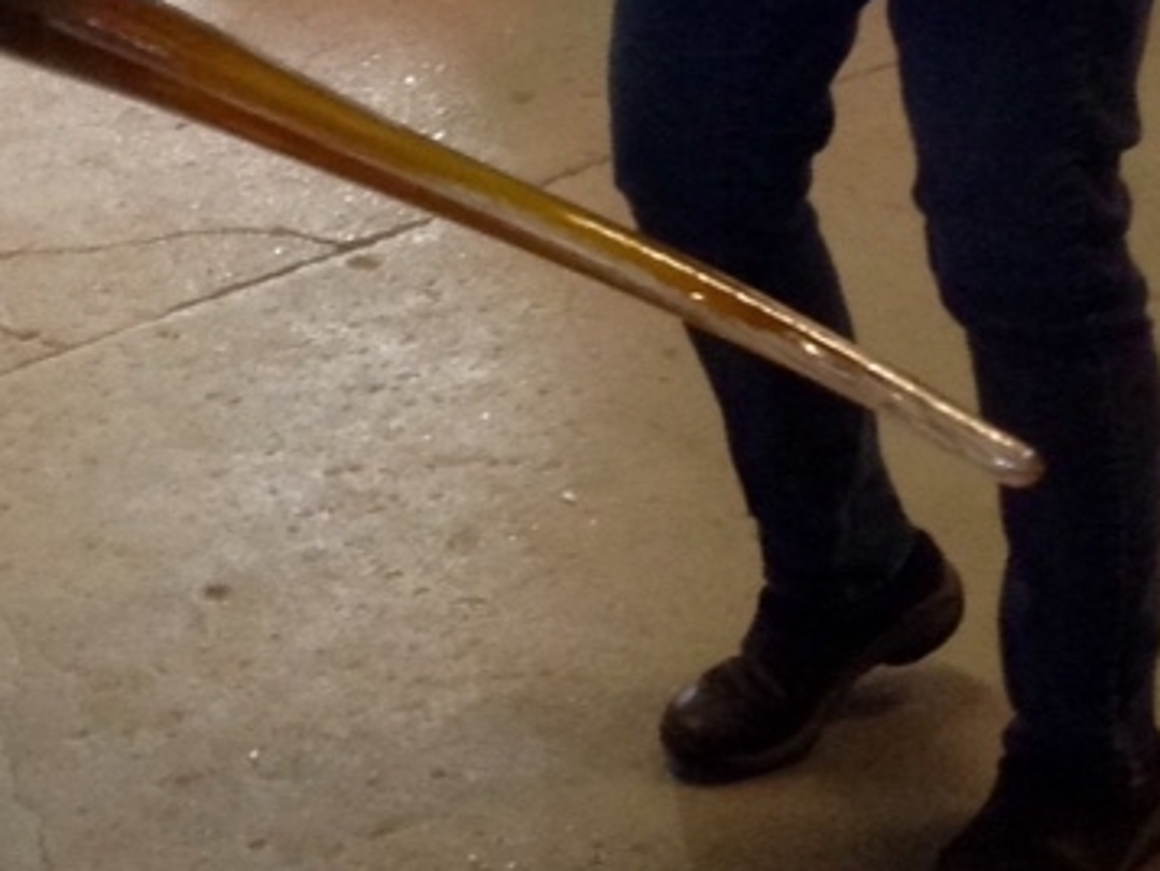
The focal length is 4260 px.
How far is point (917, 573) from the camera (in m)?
2.858
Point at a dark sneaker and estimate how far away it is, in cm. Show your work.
Location: (804, 671)
Edge pixels: (670, 762), (956, 573)
Size in the image = sqrt((956 - 670)^2 + (762 - 573)^2) = 343 px
Real size ≈ 22.7 cm
Distance = focal length * real size / size in the image = 4260 * 22.7 / 343 = 281.9 cm
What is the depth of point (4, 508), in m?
3.240
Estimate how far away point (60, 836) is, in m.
2.833
